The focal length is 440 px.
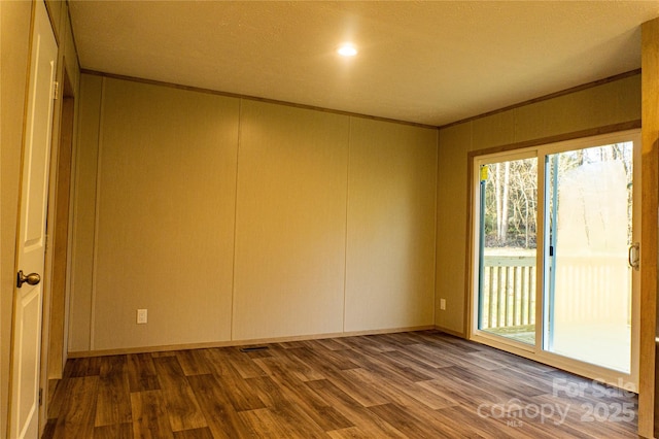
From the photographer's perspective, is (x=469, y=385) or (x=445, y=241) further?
(x=445, y=241)

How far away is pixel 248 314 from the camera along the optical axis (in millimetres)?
4293

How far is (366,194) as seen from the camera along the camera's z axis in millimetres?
4918

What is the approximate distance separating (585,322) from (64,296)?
416 centimetres

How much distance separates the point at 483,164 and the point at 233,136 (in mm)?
2685

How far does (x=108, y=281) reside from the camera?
149 inches

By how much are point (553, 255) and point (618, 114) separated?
50.5 inches

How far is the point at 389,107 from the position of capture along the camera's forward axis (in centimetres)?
461

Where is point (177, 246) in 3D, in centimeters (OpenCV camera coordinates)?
(-140, 25, 401)

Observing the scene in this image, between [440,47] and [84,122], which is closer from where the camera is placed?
[440,47]

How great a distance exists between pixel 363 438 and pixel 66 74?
9.42 ft

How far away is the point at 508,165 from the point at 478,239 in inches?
33.8

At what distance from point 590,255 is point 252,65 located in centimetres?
319

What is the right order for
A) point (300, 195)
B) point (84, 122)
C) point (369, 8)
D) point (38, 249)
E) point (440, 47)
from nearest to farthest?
point (38, 249) → point (369, 8) → point (440, 47) → point (84, 122) → point (300, 195)

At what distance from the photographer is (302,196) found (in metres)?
4.56

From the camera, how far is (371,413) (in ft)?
9.02

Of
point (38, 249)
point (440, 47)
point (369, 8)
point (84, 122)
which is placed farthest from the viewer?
point (84, 122)

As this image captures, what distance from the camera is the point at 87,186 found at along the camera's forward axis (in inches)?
146

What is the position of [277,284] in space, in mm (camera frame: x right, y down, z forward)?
(-527, 663, 4422)

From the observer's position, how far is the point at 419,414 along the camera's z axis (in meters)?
2.75

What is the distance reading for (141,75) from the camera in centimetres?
383

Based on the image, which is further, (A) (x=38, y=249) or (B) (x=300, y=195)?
(B) (x=300, y=195)

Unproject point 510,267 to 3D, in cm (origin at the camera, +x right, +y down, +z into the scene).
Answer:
(193, 51, 465)
